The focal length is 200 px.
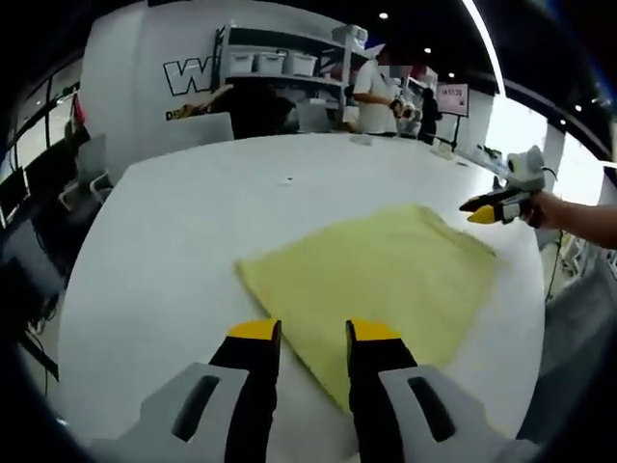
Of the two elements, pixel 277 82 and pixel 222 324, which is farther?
pixel 277 82

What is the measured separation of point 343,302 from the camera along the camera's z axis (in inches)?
7.51

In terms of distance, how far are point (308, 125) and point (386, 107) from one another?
1.073 m

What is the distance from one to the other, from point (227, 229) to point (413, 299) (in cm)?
26.0

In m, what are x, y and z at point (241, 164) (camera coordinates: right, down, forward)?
(-0.200, -0.187, 0.526)

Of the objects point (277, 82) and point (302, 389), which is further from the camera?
point (277, 82)

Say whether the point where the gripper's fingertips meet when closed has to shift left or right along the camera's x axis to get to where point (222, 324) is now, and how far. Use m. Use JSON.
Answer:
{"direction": "left", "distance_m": 0.080}

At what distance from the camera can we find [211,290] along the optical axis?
0.188 meters

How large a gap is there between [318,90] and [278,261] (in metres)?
3.169

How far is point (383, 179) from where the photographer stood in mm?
508

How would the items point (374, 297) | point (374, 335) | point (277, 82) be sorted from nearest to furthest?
point (374, 335), point (374, 297), point (277, 82)

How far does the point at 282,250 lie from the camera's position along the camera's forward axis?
0.818 feet

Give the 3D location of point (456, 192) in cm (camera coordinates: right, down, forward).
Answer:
(45.5, -12.4, 52.6)

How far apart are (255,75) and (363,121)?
1171 mm

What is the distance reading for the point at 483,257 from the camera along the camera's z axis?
26.2 cm

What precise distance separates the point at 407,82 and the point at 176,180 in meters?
4.046

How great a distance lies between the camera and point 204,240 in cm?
25.2

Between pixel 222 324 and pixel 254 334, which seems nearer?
pixel 254 334

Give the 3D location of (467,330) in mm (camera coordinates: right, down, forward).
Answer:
(171, 109, 159)

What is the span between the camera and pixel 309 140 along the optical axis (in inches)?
34.91

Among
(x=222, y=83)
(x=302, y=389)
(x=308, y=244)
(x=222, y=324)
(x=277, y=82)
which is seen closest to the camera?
(x=302, y=389)

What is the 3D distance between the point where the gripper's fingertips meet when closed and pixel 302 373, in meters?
0.061

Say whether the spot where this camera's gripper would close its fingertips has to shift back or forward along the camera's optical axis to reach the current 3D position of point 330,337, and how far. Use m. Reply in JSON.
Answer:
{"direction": "forward", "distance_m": 0.033}

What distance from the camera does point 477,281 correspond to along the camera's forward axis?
21.9 centimetres

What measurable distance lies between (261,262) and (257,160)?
428 millimetres

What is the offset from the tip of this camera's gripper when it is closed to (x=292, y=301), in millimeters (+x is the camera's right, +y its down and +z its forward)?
(-17, 17, 64)

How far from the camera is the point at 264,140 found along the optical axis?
2.742 feet
